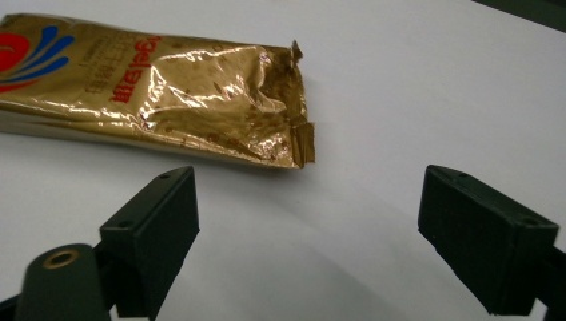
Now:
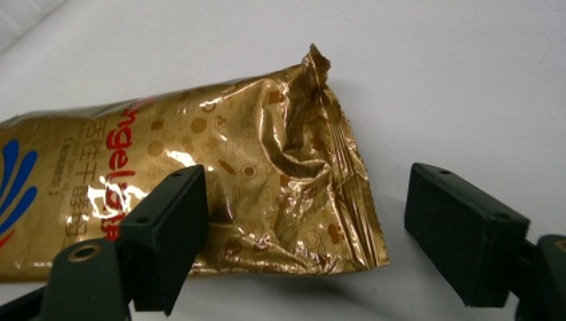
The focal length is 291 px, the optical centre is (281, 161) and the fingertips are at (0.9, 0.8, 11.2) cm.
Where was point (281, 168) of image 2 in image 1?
[254, 99]
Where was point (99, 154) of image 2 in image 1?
[127, 51]
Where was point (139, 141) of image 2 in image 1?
[161, 50]
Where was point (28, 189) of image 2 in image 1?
[61, 57]
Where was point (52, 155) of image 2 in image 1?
[87, 43]
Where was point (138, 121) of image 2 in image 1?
[162, 40]
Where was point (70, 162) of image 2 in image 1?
[101, 50]
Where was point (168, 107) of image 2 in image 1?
[187, 41]
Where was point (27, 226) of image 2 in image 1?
[53, 79]
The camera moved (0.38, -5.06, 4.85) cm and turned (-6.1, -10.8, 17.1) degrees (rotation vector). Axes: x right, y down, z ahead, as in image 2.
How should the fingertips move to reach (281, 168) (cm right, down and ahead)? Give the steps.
Match in image 1: (254, 99)
Lens distortion: small
With the camera's turn undone = (254, 99) rotated by (6.1, 10.8, -17.1) degrees = (286, 69)
Shift in y = 69 - 168 = -99 px
Pixels from centre = 69 - 161 = -92 px
Depth = (focal length * move down - pixels from centre * move ahead) / shift = (291 * (-5.06) - (-92) * 4.85) / (-99) = (-1472.46 - (-446.2)) / (-99) = -1026.26 / (-99) = 10.4 cm
Right of the camera = (x - centre x) * depth / focal length = (281 - 281) * 10.4 / 291 = 0.0 cm
Down from the camera = (y - centre y) * depth / focal length = (168 - 161) * 10.4 / 291 = 0.3 cm
From the fingertips = (right, down, depth) - fingertips = (0.0, 0.3, 10.4) - (0.9, 0.8, 11.2) = (-0.9, -0.5, -0.8) cm
Between the fingers? yes
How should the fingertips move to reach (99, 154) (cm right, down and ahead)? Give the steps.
Match in image 1: (127, 51)
Lens distortion: small
With the camera's turn undone = (127, 51) rotated by (6.1, 10.8, -17.1) degrees = (159, 67)
Shift in y = 67 - 154 = -87 px
Pixels from centre = 67 - 161 = -94 px
Depth = (focal length * move down - pixels from centre * move ahead) / shift = (291 * (-5.06) - (-94) * 4.85) / (-87) = (-1472.46 - (-455.9)) / (-87) = -1016.56 / (-87) = 11.7 cm
Right of the camera = (x - centre x) * depth / focal length = (99 - 281) * 11.7 / 291 = -7.3 cm
Down from the camera = (y - centre y) * depth / focal length = (154 - 161) * 11.7 / 291 = -0.3 cm
From the fingertips = (right, down, depth) - fingertips = (-7.3, -0.3, 11.7) - (0.9, 0.8, 11.2) = (-8.2, -1.1, 0.5) cm
Between the fingers? no
